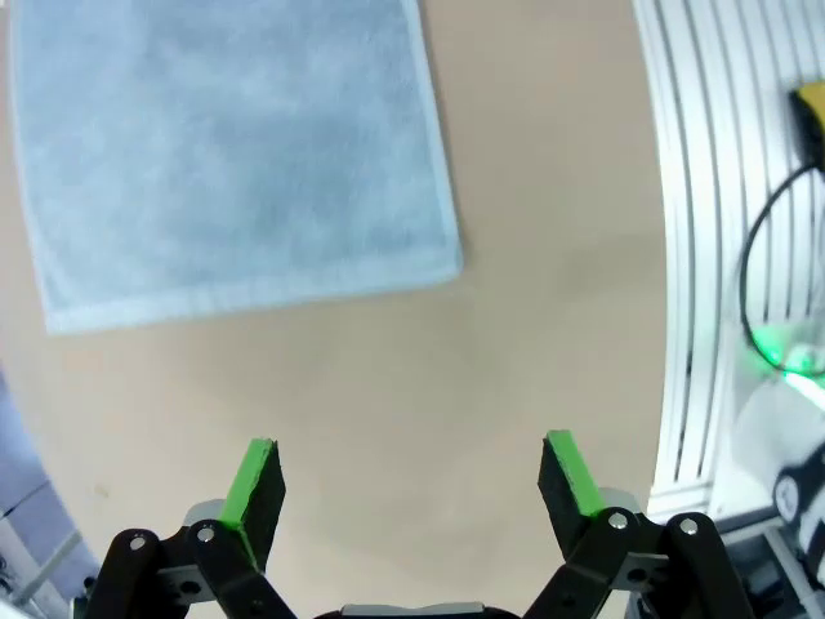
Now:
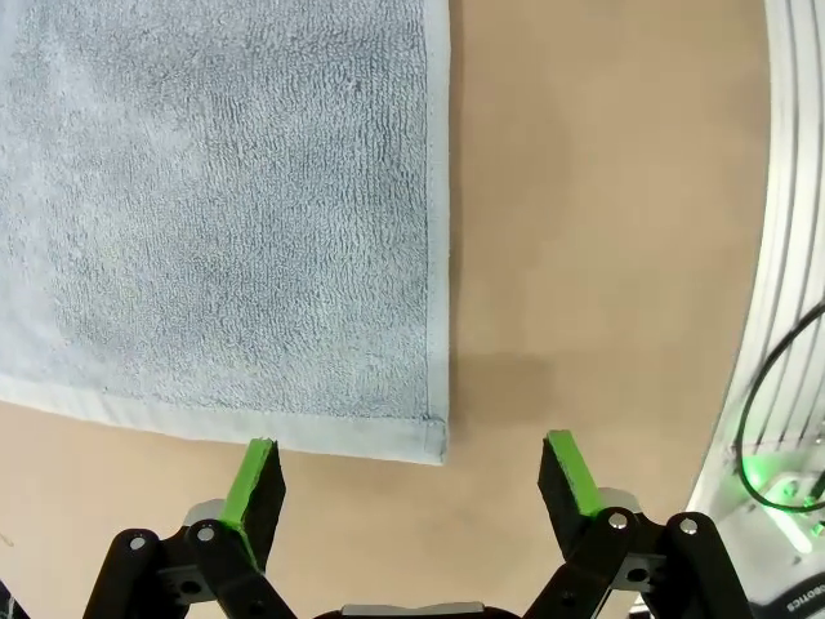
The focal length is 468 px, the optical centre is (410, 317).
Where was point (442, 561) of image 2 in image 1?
[477, 384]
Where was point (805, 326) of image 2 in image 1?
[776, 200]
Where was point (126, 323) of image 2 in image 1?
[226, 222]
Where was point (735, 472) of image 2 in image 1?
[749, 346]
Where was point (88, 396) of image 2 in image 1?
[193, 292]
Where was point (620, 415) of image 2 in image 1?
[581, 228]
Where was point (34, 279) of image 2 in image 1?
[150, 210]
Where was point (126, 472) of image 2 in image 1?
[222, 355]
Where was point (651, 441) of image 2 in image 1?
[614, 249]
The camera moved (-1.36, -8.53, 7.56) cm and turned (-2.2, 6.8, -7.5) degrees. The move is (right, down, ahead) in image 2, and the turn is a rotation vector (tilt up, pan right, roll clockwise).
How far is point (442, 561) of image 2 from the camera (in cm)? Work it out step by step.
Match in image 1: (477, 384)
Lens distortion: too large to triangulate
Estimated depth ~ 20.4 cm
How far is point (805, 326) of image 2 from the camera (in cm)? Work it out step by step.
Match in image 1: (776, 200)
Lens distortion: too large to triangulate
Estimated depth ~ 28.1 cm
